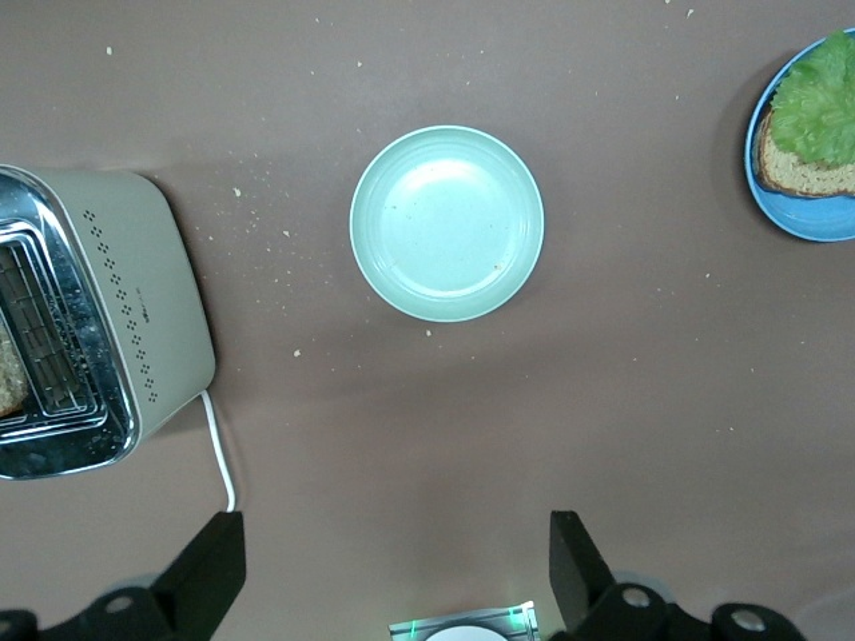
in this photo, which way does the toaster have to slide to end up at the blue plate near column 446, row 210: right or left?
right
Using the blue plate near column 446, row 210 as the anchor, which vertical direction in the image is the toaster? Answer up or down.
down
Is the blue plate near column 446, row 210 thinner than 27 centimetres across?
yes
